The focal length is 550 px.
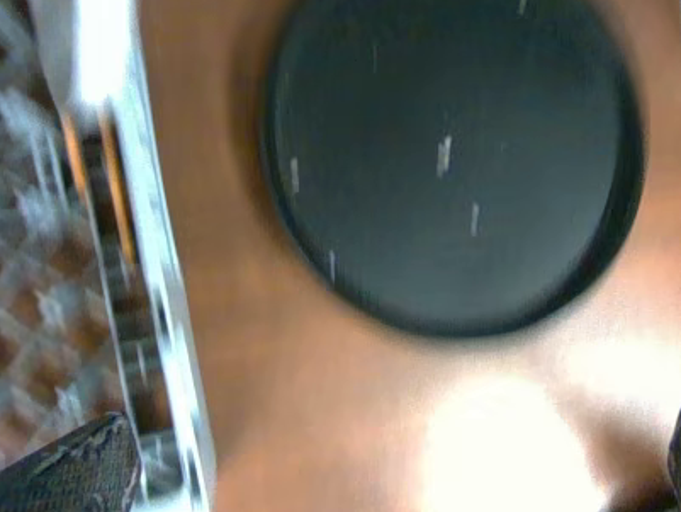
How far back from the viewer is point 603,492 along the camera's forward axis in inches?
20.75

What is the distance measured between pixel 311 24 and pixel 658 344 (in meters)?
0.463

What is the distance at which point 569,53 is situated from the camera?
509 mm

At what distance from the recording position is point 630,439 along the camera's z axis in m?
0.535

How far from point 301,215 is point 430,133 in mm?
135

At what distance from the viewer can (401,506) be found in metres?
0.475

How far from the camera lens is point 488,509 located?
0.495 meters

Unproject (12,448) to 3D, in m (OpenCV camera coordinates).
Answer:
(-0.215, 0.127, 0.395)

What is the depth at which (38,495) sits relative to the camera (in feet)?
0.251

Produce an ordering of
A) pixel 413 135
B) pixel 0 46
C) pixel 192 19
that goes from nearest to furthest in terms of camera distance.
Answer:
1. pixel 0 46
2. pixel 192 19
3. pixel 413 135

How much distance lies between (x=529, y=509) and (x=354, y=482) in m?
0.179

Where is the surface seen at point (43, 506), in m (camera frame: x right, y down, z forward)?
(-0.038, 0.033, 0.078)

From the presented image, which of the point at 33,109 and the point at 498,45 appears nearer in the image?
the point at 33,109

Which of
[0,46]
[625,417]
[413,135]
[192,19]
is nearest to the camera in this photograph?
[0,46]

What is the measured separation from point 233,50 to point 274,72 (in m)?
0.035

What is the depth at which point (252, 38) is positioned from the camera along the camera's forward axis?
1.443 feet

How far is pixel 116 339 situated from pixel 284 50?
24.8 cm

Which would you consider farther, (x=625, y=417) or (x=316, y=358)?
(x=625, y=417)

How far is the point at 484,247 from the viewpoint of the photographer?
1.605 feet

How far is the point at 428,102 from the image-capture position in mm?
476

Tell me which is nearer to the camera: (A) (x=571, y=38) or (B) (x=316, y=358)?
(B) (x=316, y=358)

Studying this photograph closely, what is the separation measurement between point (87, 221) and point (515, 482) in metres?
0.422

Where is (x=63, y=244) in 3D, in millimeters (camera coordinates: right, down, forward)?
(-185, -8, 397)
